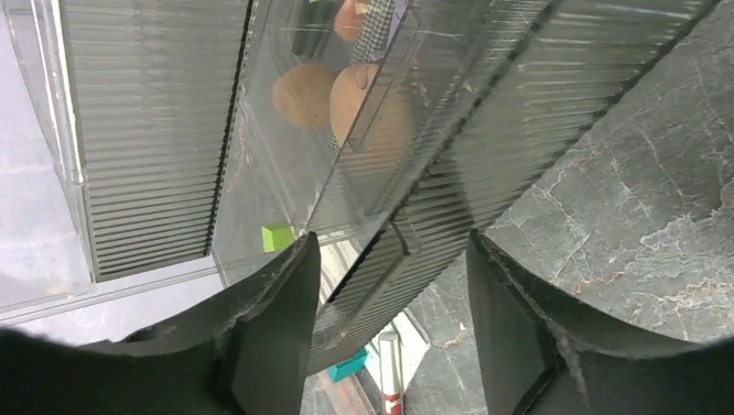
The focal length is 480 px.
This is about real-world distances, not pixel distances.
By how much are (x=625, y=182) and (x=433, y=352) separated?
0.163m

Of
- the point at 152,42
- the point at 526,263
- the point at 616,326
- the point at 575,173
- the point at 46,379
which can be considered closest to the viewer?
the point at 46,379

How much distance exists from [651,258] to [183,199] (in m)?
0.180

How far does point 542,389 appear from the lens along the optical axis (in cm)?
7.0

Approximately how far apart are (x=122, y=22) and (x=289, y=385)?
0.097 meters

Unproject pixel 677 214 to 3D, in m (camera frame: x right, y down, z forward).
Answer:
(0.103, 0.002, 0.152)

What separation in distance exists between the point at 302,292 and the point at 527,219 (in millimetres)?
125

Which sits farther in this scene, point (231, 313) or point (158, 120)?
point (158, 120)

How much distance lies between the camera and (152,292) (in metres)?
0.678

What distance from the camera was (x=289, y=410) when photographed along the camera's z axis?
0.347ft

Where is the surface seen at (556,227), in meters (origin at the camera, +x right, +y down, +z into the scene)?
(0.079, 0.008, 0.194)

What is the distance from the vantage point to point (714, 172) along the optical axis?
0.458ft

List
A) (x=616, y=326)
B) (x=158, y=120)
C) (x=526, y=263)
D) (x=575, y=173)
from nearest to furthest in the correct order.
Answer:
(x=616, y=326) < (x=158, y=120) < (x=575, y=173) < (x=526, y=263)

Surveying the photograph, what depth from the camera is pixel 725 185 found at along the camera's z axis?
0.452ft

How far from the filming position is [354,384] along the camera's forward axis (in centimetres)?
37.2

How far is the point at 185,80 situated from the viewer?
0.475 feet

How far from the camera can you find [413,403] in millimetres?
316

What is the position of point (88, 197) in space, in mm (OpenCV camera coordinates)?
(-96, -4, 171)

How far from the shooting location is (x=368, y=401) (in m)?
0.359

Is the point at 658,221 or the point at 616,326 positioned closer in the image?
the point at 616,326

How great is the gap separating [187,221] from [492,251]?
0.145 metres

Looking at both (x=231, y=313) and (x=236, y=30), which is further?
(x=236, y=30)

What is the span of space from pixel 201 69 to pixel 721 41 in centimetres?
15.5
